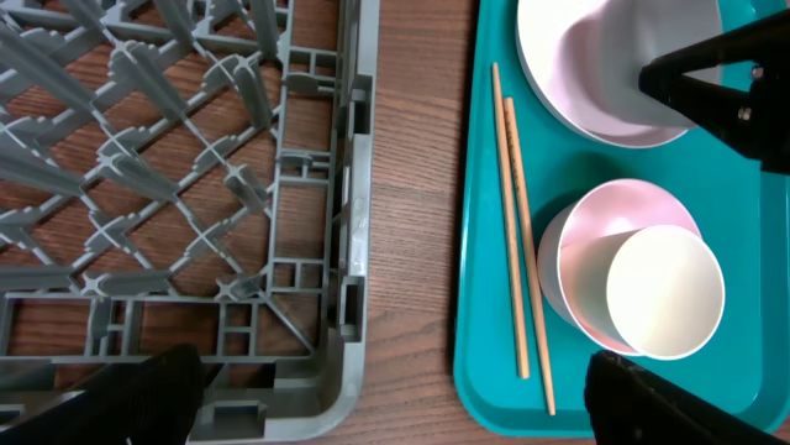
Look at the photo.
Input: How far must you still advance to be level with the pink bowl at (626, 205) in cm?
Output: ~20.1 cm
Input: How far must you still advance to be level with the teal tray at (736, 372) in cm?
Output: ~17.9 cm
Input: how much do we shift the wrist sideways to center the fingers on the teal tray
In cm, please.
Output: right 29.1 cm
Input: left or right of the jaws: the pink bowl
Output: right
